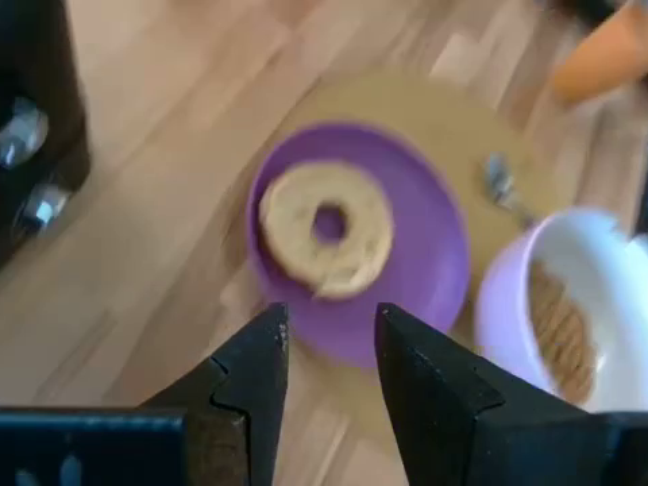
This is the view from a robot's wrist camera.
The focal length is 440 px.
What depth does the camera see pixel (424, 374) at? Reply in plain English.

The distance from the camera to pixel (424, 374) is 0.076 metres.

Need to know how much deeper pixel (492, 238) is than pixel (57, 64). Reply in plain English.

Pixel (492, 238) is more remote from the camera than pixel (57, 64) by 0.247 metres.

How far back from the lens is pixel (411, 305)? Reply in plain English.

Pixel (411, 305) has a depth from the camera of 0.363 metres.

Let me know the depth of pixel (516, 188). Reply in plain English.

From the viewpoint of this photo, pixel (516, 188) is 0.474 metres away.

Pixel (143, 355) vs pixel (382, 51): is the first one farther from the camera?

no

